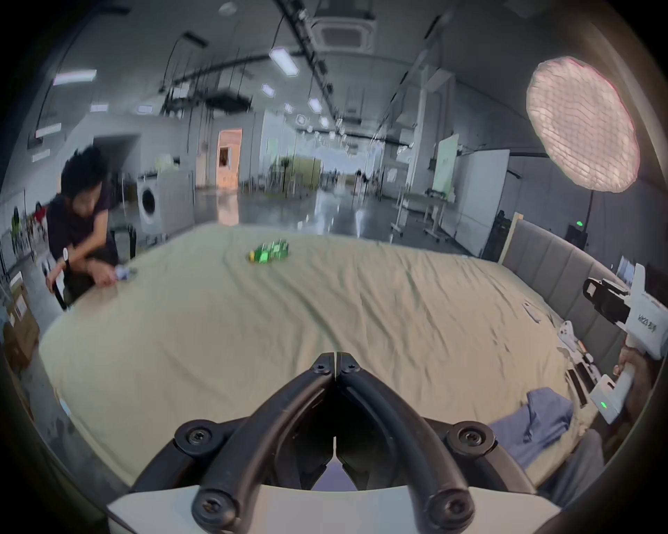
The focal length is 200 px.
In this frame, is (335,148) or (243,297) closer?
(243,297)

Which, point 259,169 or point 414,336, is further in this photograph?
point 259,169

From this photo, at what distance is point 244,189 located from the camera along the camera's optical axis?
5.68m

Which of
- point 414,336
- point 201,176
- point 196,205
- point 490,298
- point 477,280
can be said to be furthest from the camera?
point 201,176

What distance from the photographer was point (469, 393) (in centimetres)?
29.3

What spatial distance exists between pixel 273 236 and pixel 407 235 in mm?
2756

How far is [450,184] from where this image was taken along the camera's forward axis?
10.507 feet

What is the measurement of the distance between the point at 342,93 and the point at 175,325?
8371 millimetres

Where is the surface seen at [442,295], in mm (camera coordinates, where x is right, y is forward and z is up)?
(382, 632, -99)

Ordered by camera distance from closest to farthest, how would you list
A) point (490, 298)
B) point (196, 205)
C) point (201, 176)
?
point (490, 298) < point (196, 205) < point (201, 176)

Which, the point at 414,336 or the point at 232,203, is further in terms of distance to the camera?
the point at 232,203

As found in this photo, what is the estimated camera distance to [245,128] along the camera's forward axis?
5330 millimetres

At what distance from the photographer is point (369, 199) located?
6.20 meters

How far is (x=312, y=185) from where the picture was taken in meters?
6.42

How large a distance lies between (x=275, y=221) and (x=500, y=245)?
11.738 feet

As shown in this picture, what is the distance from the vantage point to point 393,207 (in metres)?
5.63

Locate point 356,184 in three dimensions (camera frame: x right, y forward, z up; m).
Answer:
(0.774, 6.472, 2.898)

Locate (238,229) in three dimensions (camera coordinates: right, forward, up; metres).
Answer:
(-0.519, 0.990, 0.208)

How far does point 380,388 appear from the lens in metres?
0.07

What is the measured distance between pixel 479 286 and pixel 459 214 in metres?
3.22

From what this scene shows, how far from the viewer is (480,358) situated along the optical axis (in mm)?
379

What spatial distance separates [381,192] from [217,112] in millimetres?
6886

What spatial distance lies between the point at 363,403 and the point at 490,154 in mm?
3717
